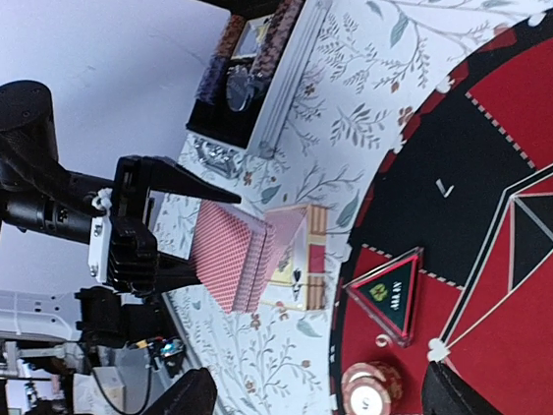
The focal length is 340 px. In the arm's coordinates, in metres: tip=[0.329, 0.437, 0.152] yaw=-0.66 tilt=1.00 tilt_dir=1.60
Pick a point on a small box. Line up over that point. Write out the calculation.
Small box: at (296, 284)
Where the gripper would land: (469, 334)
Gap right in the picture ≈ -0.137 m
Gap up in the picture ≈ 0.043 m
Picture right, in the arm's axes = (cos(yaw), sin(yaw)) = (cos(-0.66), sin(-0.66)) = (0.790, -0.613)
Picture up, in the arm's axes = (-sin(yaw), cos(yaw)) = (0.613, 0.790)
Move = gap right × picture right + gap up × picture up = -0.137 × (0.790, -0.613) + 0.043 × (0.613, 0.790) = (-0.082, 0.118) m
Target = tip + move = (0.329, 0.437) + (-0.082, 0.118) = (0.247, 0.555) m
Distance to move = √((-0.082)² + 0.118²) = 0.144 m
Lined up to begin with (within 0.02 m)? 0.144 ≥ 0.02, so no
